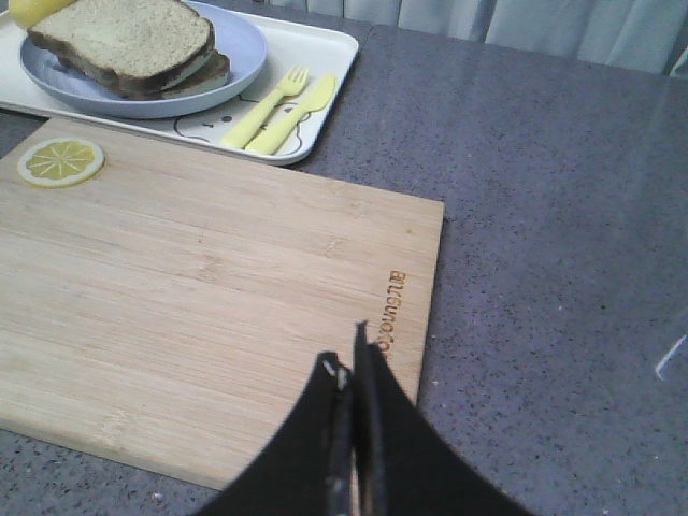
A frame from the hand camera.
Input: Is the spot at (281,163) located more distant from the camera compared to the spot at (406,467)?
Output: yes
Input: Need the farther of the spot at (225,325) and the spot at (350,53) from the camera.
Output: the spot at (350,53)
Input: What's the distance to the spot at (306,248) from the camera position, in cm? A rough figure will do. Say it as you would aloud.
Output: thirty-six centimetres
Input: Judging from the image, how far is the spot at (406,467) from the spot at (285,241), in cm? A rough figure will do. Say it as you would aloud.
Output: thirty centimetres
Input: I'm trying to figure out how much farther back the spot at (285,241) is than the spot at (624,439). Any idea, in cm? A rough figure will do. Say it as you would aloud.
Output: six centimetres
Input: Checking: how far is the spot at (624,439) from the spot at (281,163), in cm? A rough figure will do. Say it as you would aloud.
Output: thirty-one centimetres
